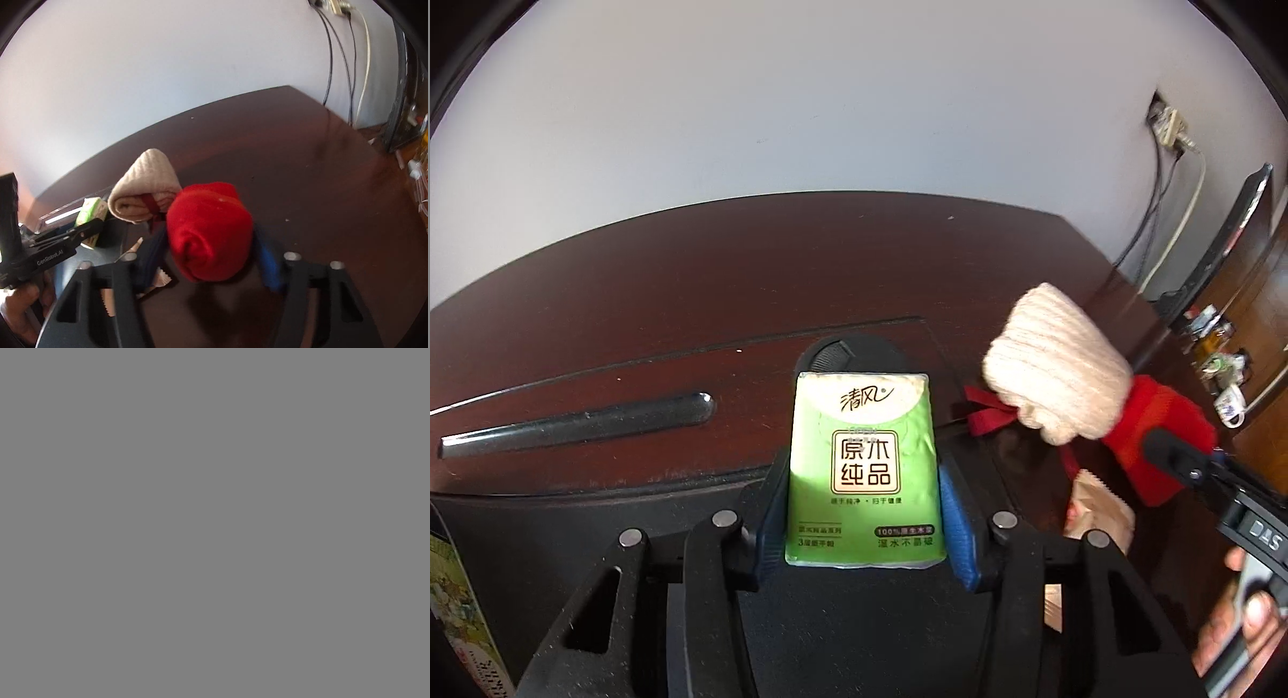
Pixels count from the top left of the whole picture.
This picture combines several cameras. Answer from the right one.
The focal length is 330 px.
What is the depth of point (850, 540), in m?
0.09
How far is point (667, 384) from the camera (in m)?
0.15
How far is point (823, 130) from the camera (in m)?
0.25
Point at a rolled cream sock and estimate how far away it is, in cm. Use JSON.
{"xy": [1055, 369], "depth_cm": 13.3}
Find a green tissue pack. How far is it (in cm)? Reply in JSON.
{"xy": [865, 473], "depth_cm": 9.7}
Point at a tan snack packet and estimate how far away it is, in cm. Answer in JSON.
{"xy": [1098, 508], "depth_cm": 11.5}
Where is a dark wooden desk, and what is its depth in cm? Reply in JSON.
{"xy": [699, 278], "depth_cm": 20.6}
